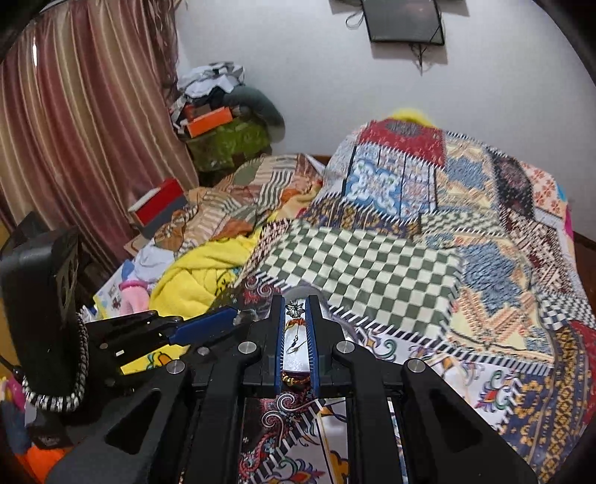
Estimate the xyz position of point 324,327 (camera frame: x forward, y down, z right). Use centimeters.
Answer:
(9.2, 3.4, 1.4)

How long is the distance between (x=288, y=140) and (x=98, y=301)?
153.6 cm

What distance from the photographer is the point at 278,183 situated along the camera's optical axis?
3.000 feet

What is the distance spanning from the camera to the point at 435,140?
498 millimetres

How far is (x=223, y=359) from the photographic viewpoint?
0.233 ft

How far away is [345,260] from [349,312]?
0.068m

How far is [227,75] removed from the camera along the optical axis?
1.132 m

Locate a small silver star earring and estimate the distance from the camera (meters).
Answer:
[296,310], 0.240 meters

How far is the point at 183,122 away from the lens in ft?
4.248

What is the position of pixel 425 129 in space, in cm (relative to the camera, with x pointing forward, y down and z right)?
(52.0, -33.7, 39.1)

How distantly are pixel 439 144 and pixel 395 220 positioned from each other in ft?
1.011

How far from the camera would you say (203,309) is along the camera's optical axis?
380 mm

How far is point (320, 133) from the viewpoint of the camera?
1403 millimetres

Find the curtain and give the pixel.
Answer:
(86, 130)

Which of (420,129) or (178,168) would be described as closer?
(420,129)

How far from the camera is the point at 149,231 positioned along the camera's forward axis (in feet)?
3.057

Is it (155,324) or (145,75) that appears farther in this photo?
(145,75)

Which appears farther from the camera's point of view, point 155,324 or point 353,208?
point 353,208

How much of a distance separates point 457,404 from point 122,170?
1.798 meters

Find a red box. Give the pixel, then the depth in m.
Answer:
[158,205], 0.957 m
